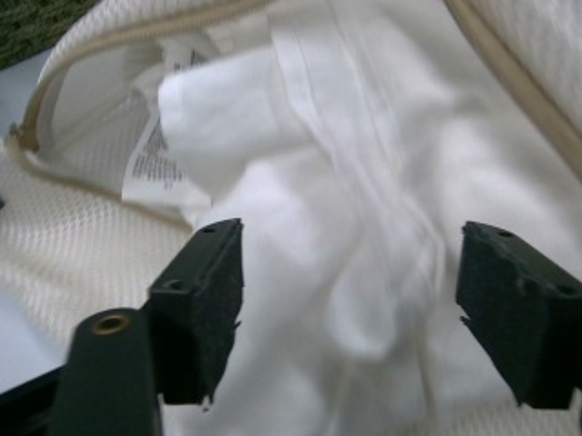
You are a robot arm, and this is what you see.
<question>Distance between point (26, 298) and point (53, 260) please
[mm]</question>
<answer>22 mm</answer>
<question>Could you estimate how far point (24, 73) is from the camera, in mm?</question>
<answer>293 mm</answer>
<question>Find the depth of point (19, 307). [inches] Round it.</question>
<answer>8 in</answer>
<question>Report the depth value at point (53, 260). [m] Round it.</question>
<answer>0.21 m</answer>
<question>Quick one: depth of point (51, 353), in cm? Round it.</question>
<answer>18 cm</answer>
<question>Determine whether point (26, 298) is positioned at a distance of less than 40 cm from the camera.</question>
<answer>yes</answer>
